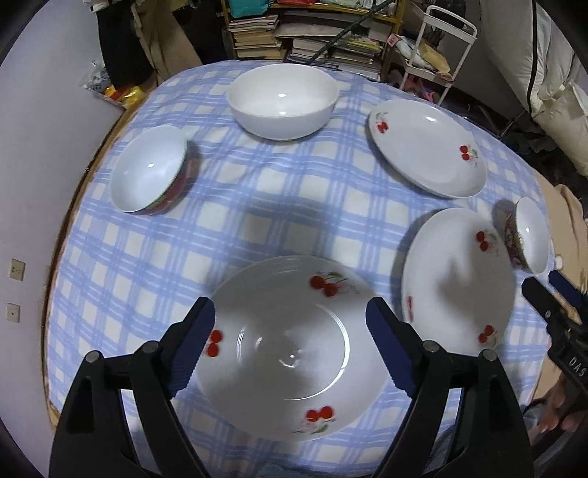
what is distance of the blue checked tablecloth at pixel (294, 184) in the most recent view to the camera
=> Approx. 24.7 cm.
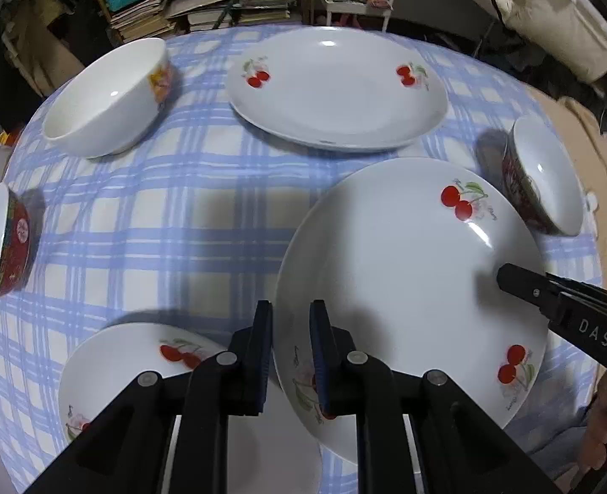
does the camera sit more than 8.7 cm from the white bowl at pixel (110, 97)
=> Yep.
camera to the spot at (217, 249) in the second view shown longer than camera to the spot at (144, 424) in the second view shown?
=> Yep.
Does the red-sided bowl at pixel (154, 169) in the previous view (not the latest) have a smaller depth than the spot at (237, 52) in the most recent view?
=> Nope.
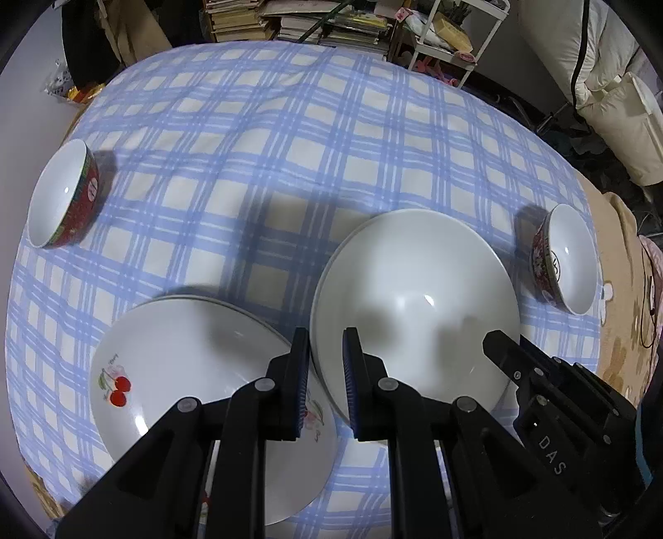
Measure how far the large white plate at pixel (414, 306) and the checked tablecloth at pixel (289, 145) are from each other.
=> Approx. 16.7 cm.
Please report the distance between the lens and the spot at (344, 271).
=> Approx. 14.1 cm.
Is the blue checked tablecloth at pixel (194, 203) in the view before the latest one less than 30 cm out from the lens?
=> Yep.
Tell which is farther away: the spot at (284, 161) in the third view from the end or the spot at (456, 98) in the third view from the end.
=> The spot at (456, 98) in the third view from the end.
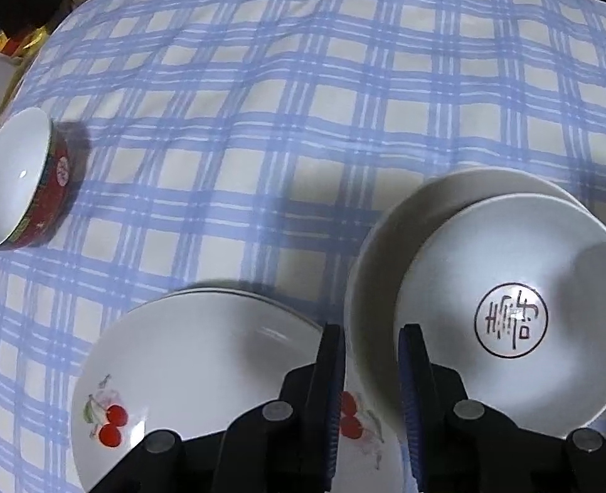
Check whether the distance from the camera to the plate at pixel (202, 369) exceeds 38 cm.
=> Nope.
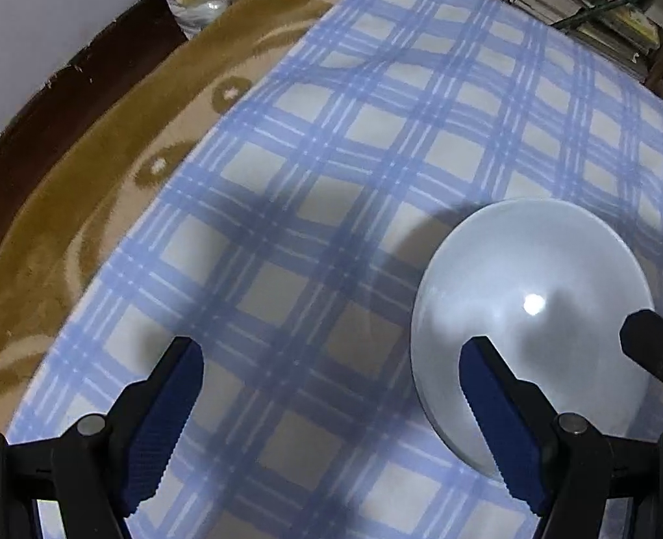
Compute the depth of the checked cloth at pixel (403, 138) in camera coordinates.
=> Approx. 22.1 cm.
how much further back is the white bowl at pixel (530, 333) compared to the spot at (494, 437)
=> Approx. 9.5 cm.
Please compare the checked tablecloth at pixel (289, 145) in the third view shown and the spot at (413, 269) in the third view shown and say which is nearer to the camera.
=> The spot at (413, 269) in the third view shown.
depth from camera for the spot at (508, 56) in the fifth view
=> Approx. 25.6 cm.
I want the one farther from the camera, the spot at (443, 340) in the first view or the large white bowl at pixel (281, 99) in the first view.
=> The large white bowl at pixel (281, 99) in the first view.
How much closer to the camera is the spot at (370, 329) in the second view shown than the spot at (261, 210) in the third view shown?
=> 4.7 cm.
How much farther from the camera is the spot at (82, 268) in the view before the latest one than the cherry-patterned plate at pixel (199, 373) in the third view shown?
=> 9.6 cm.
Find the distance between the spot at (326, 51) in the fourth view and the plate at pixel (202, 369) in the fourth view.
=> Approx. 23.2 cm.
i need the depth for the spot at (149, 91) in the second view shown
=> Approx. 14.3 cm.
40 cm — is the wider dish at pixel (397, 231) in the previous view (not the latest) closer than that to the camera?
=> Yep.
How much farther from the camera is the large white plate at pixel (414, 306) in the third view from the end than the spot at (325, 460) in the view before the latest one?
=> 10.4 cm.
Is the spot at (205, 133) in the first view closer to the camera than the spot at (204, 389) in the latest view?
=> Nope.
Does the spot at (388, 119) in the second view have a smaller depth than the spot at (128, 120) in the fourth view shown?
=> Yep.
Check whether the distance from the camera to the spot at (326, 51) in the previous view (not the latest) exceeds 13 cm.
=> Yep.
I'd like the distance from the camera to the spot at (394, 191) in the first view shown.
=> Approx. 24.7 cm.
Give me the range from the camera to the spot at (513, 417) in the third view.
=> Approx. 17.4 cm.
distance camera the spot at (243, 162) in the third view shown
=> Approx. 19.2 cm.
